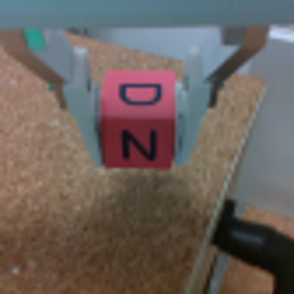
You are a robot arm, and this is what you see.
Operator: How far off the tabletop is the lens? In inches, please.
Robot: 6.7 in
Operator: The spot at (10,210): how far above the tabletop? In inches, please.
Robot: 0.0 in
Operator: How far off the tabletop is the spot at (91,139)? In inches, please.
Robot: 2.1 in
